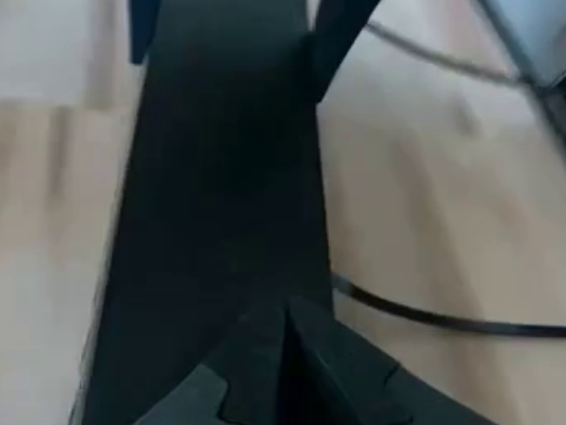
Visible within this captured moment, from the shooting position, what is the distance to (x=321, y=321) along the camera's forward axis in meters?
0.09

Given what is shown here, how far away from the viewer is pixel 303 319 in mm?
92

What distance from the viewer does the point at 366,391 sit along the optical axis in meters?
0.07

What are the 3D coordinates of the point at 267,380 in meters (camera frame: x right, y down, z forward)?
(-0.002, 0.022, 0.069)

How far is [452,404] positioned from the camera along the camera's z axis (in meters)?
0.07

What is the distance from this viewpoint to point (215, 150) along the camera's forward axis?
0.497 ft

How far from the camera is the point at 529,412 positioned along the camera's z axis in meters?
0.16

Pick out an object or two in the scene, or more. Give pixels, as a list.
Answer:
- thin dark wire [485, 324]

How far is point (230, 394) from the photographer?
6.4cm

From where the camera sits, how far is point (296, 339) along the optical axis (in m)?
0.09
